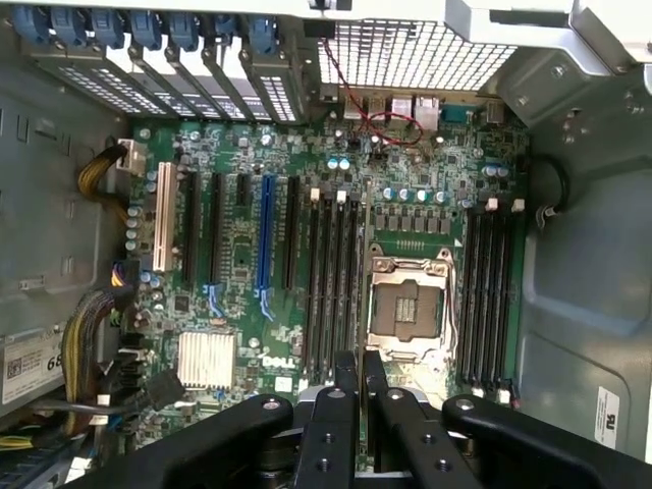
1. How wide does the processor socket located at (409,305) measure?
6.1 centimetres
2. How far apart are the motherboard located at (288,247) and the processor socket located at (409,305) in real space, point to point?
10.6 centimetres
